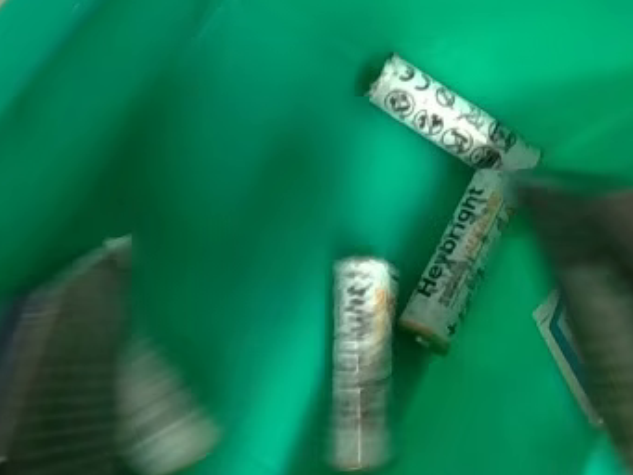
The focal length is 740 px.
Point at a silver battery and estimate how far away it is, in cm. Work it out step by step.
Pixel: (422, 102)
Edge pixels: (440, 147), (467, 103)
Size in the image = √((467 − 440)² + (147 − 103)²) = 52 px
Physical size ≈ 1.4 cm
Depth = focal length × physical size / size in the image = 740 × 1.4 / 52 = 19.9 cm
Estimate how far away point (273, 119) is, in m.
0.208
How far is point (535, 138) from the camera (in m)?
0.205
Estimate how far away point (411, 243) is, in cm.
20.9
